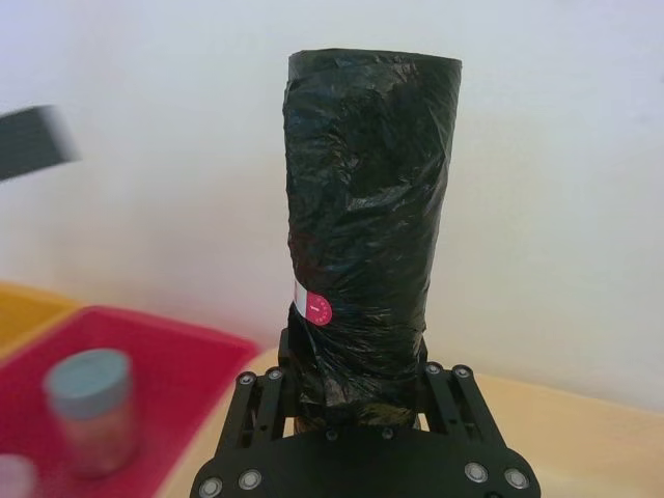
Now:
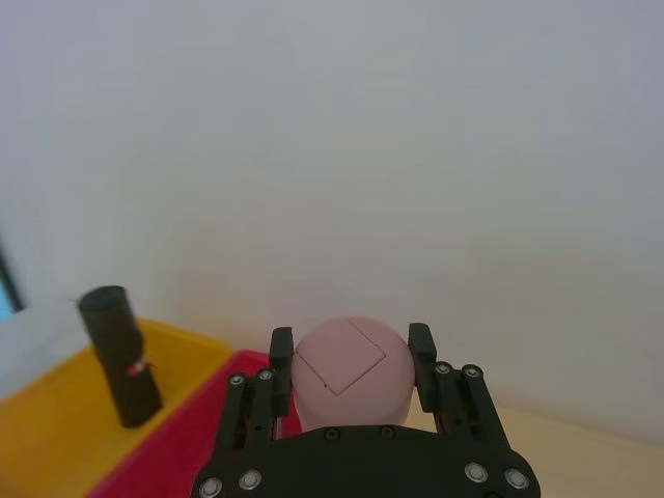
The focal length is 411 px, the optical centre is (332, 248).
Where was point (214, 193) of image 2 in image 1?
[61, 114]
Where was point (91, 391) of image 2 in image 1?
out of view
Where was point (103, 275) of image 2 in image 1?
out of view
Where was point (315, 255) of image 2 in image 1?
[186, 193]
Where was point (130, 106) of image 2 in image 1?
out of view
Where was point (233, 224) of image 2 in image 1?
[87, 155]
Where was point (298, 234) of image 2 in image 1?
[166, 167]
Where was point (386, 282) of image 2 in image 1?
[266, 223]
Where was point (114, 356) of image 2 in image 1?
out of view
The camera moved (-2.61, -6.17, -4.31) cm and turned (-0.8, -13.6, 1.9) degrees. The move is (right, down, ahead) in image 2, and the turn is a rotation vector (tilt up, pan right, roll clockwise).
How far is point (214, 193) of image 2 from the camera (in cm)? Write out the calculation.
Same point in image 1: (61, 114)
Lens distortion: small
Without the rotation = (61, 114) rotated by (0.8, 13.6, -1.9) degrees = (180, 130)
Disparity in y = 130 - 193 = -63 px
Pixels from centre = 130 - 248 = -118 px
Depth = (focal length * move down - pixels from centre * move ahead) / disparity = (411 * (-6.17) - (-118) * (-4.31)) / (-63) = (-2535.87 - 508.58) / (-63) = -3044.45 / (-63) = 48.3 cm
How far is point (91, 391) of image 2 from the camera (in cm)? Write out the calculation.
Same point in image 1: out of view, so can't triangulate
Depth ≈ 49.2 cm
